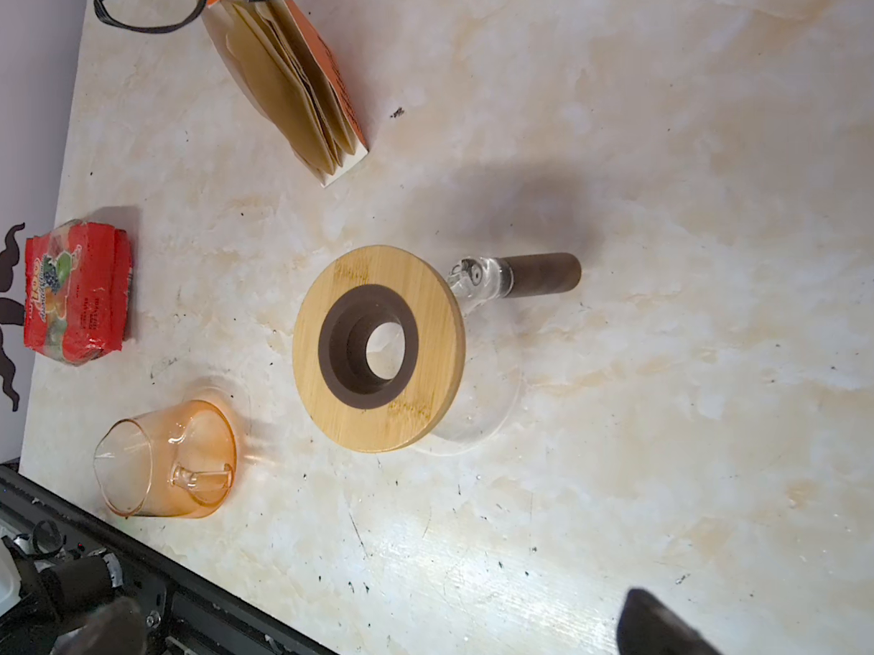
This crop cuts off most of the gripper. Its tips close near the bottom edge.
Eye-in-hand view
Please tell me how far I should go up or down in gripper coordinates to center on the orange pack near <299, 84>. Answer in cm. 8.8 cm up.
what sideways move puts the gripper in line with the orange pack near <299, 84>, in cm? 5.7 cm left.
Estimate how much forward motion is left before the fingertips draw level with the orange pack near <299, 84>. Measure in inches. 14.0 in.
